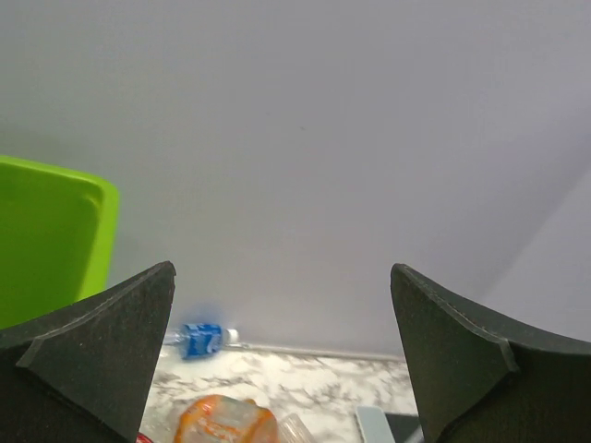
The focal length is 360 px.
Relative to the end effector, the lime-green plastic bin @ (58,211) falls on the left.
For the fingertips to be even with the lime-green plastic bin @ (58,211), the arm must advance 8.4 in.
